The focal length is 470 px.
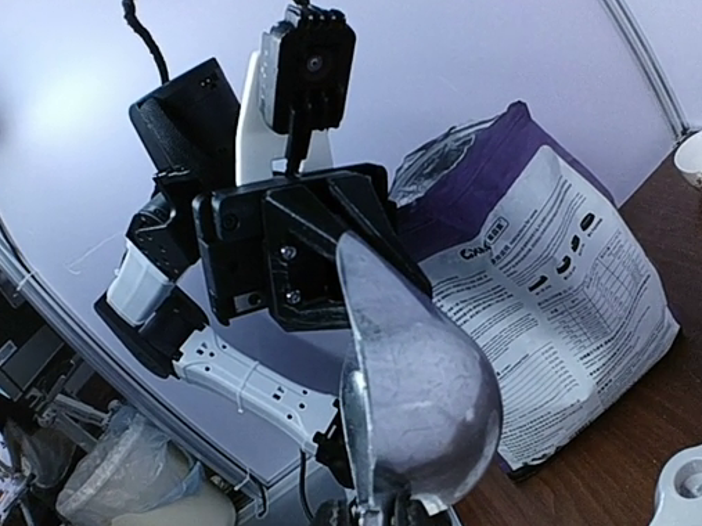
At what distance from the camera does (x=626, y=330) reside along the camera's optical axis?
36.8 cm

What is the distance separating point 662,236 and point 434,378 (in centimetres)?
62.0

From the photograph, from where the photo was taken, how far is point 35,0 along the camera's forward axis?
50.5 cm

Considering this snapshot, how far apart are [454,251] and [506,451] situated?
21.6 centimetres

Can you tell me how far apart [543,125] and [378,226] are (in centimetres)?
62.0

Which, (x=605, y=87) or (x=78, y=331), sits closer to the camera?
(x=78, y=331)

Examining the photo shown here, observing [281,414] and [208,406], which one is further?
[208,406]

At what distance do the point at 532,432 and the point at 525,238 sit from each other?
0.188 metres

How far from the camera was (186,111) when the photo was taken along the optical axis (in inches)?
10.08

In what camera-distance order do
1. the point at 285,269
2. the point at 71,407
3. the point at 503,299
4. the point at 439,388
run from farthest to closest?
the point at 71,407 > the point at 503,299 > the point at 285,269 > the point at 439,388

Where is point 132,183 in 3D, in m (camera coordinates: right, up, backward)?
(-0.307, 0.112, -0.605)

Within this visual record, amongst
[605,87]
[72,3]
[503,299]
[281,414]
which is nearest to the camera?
[503,299]

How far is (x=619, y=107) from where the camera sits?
0.706 meters

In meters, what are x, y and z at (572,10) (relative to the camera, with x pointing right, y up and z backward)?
(0.369, 0.426, -0.650)

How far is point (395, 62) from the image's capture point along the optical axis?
0.633 m

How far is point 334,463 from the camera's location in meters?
0.472

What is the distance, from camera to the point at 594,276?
361 millimetres

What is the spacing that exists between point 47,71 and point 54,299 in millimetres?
339

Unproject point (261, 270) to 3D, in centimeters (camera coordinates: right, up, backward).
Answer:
(-4.2, -0.4, -21.7)

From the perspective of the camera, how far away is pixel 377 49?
0.623 metres

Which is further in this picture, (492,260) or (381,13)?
(381,13)

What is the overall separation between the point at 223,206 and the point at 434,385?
134mm

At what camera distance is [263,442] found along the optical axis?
73.7 centimetres
